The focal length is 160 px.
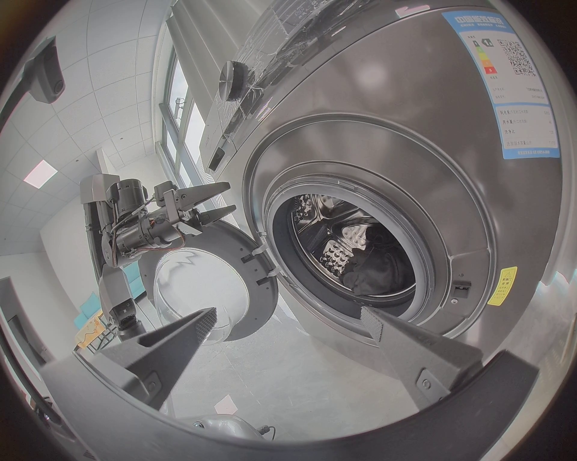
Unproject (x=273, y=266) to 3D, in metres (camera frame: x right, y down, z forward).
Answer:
(-0.041, 0.099, 0.423)

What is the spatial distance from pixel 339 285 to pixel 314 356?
38.3 centimetres

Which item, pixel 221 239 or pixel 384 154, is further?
pixel 221 239

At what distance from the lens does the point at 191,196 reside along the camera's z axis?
0.189 meters

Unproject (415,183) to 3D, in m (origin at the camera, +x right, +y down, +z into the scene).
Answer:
(0.107, -0.040, 0.106)

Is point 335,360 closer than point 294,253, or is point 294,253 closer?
point 294,253

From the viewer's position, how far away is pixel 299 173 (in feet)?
0.642

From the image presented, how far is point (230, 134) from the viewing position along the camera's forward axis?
0.223 metres

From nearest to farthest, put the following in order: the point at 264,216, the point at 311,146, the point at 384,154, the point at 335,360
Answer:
the point at 384,154 → the point at 311,146 → the point at 264,216 → the point at 335,360

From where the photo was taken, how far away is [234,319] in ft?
1.369

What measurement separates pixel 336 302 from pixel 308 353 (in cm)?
38.2

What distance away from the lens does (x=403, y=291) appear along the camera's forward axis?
0.255 m

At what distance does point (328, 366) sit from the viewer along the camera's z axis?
45.8cm

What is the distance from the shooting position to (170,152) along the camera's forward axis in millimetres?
2671

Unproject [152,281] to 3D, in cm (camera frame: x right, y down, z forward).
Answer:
(-42.7, 16.0, 37.9)

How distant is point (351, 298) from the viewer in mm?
345

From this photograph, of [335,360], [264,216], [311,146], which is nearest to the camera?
[311,146]

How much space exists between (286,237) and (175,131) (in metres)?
2.839

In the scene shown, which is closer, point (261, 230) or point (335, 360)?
point (261, 230)

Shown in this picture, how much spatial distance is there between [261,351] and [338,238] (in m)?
0.643

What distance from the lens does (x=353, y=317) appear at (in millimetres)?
304

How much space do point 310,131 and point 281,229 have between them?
0.224 metres

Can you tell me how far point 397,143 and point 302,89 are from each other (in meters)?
0.100
